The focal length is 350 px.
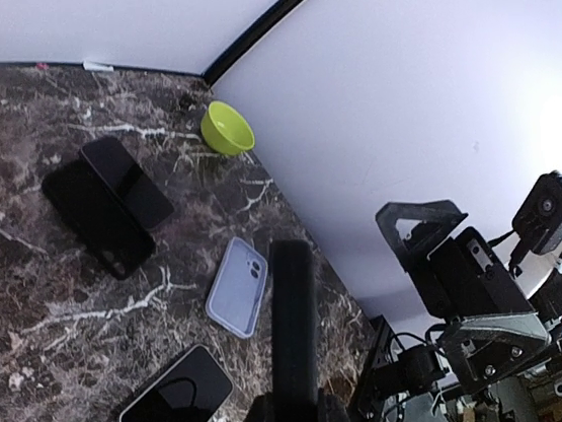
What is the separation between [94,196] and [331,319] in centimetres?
45.9

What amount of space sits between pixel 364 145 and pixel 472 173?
0.24 meters

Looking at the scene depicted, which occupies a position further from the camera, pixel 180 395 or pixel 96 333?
pixel 180 395

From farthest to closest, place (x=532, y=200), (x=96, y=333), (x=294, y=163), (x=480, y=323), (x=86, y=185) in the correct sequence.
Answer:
(x=294, y=163) > (x=86, y=185) > (x=96, y=333) > (x=532, y=200) > (x=480, y=323)

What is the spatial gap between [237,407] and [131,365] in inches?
5.52

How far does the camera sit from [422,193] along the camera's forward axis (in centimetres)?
69.2

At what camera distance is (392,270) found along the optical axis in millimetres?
759

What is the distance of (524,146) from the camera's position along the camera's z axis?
1.888ft

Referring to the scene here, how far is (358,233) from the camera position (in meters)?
0.77

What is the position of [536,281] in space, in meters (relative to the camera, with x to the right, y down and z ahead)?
(0.191, 0.051, 0.208)

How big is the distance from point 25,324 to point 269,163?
0.66 meters

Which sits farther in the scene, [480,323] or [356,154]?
[356,154]

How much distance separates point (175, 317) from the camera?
14.90 inches

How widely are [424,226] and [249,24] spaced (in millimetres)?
680

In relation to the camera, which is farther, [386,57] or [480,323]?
[386,57]

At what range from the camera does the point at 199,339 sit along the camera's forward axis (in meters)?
0.39

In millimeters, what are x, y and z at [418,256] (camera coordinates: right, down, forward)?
(111, 36, 264)

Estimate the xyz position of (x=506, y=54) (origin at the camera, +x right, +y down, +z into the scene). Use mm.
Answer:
(450, -320, 548)

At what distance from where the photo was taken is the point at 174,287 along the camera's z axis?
0.40 m

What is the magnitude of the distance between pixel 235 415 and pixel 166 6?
63.3 cm

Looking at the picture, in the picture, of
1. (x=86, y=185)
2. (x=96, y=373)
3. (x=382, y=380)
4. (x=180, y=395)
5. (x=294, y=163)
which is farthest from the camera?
(x=294, y=163)

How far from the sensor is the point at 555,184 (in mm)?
177

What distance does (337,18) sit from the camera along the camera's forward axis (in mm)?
681
